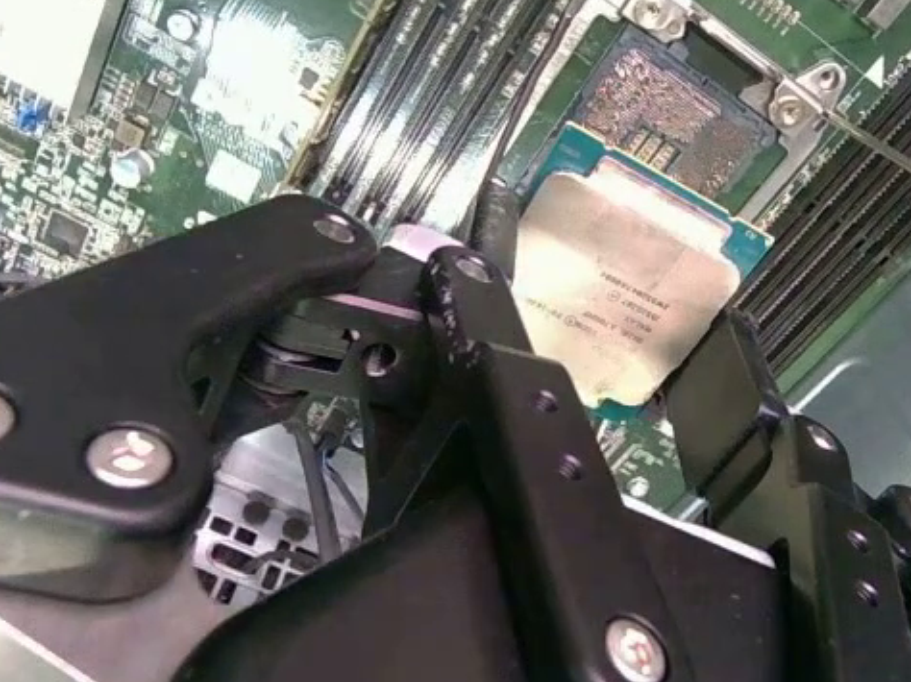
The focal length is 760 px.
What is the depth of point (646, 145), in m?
0.211
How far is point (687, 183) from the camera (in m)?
0.217
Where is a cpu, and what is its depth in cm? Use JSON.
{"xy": [621, 292], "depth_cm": 14.3}
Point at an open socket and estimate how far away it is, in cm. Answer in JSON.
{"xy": [685, 108], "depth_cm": 20.6}
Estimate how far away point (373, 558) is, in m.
0.067
